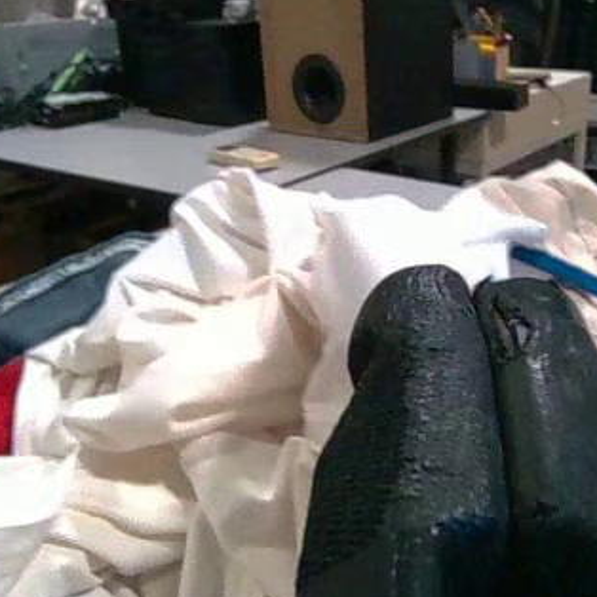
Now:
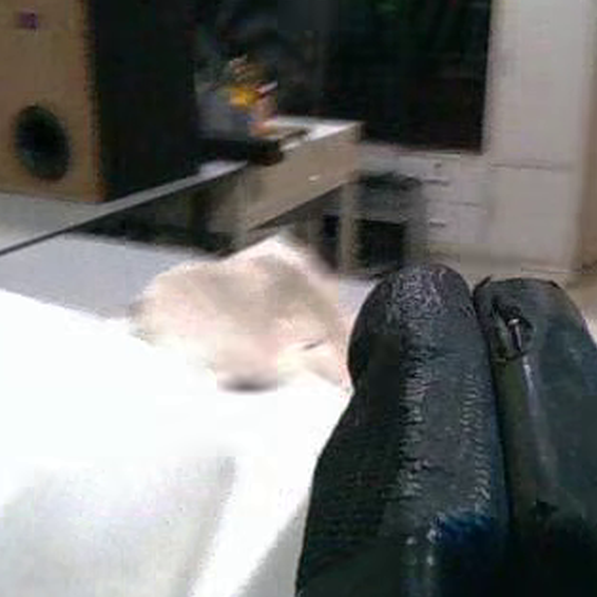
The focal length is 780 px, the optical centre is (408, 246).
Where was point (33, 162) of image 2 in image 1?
[311, 106]
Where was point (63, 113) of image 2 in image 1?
[338, 60]
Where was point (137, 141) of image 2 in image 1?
[399, 86]
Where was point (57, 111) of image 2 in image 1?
[334, 59]
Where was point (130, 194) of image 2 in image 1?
[391, 135]
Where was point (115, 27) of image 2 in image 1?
out of view
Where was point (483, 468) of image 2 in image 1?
on the gripper
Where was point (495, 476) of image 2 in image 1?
on the gripper
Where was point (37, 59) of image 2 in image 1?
[317, 13]
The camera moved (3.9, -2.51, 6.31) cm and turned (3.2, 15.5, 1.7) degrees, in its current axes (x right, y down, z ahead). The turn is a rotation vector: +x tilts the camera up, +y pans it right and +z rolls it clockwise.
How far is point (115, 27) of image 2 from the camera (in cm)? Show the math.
Match in image 1: out of view, so can't triangulate
Depth ≈ 96.1 cm
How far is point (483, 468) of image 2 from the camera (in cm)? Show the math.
Match in image 1: it moves with the camera, so can't triangulate
Depth ≈ 6.1 cm
